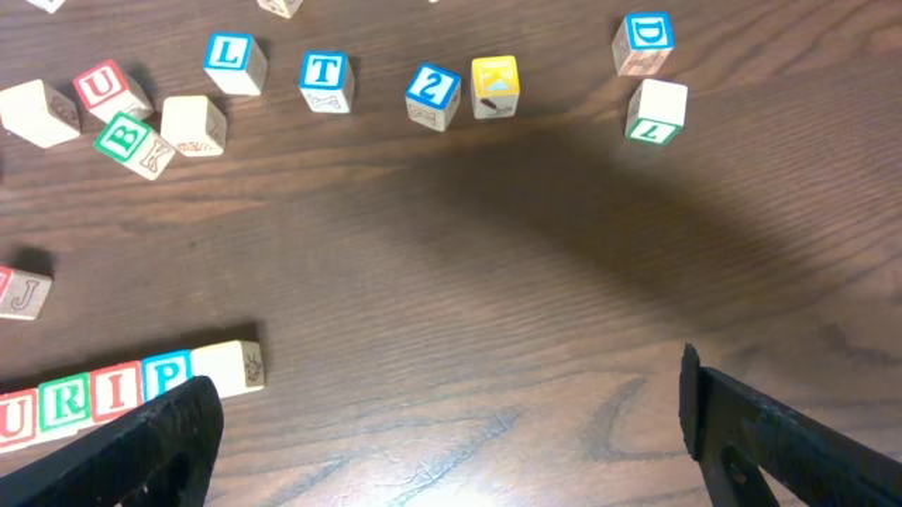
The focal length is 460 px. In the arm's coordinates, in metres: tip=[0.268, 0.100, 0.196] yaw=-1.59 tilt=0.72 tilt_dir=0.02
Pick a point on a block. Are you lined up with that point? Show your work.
Block: at (38, 114)
Spot straight below the gripper: (458, 399)
Offset right in the image ≈ -0.288 m
Offset up in the image ≈ 0.183 m
Image right, in the arm's axes = (cos(yaw), sin(yaw)) = (cos(-1.59), sin(-1.59)) = (-0.019, -1.000)
Image up, in the arm's axes = (-sin(yaw), cos(yaw)) = (1.000, -0.019)
Move = offset right × image right + offset up × image up = -0.288 × (-0.019, -1.000) + 0.183 × (1.000, -0.019) = (0.188, 0.285) m
New position = tip + move = (0.268, 0.100) + (0.188, 0.285) = (0.456, 0.385) m
Length of the move = √(0.188² + 0.285²) = 0.341 m
Lined up (within 0.02 m)? 0.341 ≥ 0.02, so no
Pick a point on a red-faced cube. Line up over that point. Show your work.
Red-faced cube: at (110, 93)
Spot straight below the gripper: (458, 399)
Offset right in the image ≈ -0.241 m
Offset up in the image ≈ 0.198 m
Image right, in the arm's axes = (cos(yaw), sin(yaw)) = (cos(-1.59), sin(-1.59)) = (-0.019, -1.000)
Image up, in the arm's axes = (-sin(yaw), cos(yaw)) = (1.000, -0.019)
Move = offset right × image right + offset up × image up = -0.241 × (-0.019, -1.000) + 0.198 × (1.000, -0.019) = (0.203, 0.237) m
New position = tip + move = (0.268, 0.100) + (0.203, 0.237) = (0.471, 0.337) m
Length of the move = √(0.203² + 0.237²) = 0.312 m
Lined up before the move (within 0.02 m)? 0.312 ≥ 0.02, so no
